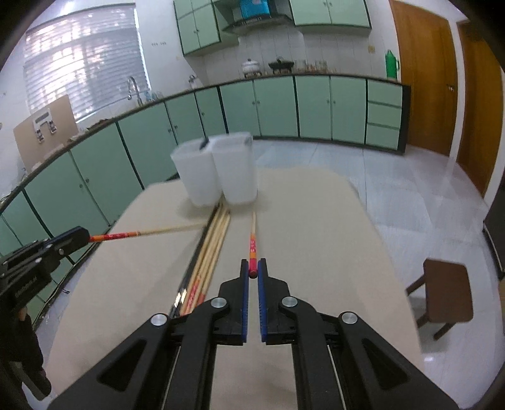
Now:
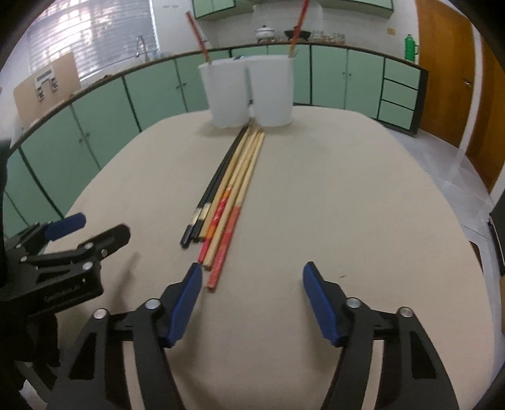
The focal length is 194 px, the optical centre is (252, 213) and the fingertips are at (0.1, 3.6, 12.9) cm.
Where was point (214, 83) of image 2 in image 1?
[185, 170]
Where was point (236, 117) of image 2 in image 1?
[208, 198]
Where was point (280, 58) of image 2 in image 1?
[237, 150]
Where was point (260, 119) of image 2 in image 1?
[229, 197]
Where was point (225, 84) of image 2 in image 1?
[194, 170]
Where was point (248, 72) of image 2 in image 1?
[212, 160]
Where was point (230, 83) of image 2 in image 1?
[198, 169]
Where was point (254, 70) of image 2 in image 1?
[215, 160]
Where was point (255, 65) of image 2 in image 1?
[217, 155]
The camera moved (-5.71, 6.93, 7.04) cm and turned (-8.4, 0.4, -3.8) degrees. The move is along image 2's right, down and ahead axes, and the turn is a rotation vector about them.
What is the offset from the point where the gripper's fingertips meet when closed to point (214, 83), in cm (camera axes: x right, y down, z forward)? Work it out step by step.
Same point in image 1: (185, 170)
Lens distortion: too large to triangulate
Depth by eye ≈ 24.4 cm
Right of the camera ≈ -5.8 cm
Down from the camera ≈ -20.0 cm
Offset = (right, down, depth) − fingertips = (-5.8, -20.0, 24.4) − (0.1, 3.6, 12.9) = (-5.9, -23.6, 11.5) cm
If I closed now, would that point be between the fingertips? no
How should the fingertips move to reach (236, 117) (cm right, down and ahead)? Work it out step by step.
Same point in image 1: (208, 198)
Lens distortion: too large to triangulate
Depth by eye ≈ 29.4 cm
Right of the camera ≈ -2.7 cm
Down from the camera ≈ -16.0 cm
Offset = (right, down, depth) − fingertips = (-2.7, -16.0, 29.4) − (0.1, 3.6, 12.9) = (-2.8, -19.6, 16.5) cm
If I closed now, would that point be between the fingertips? no
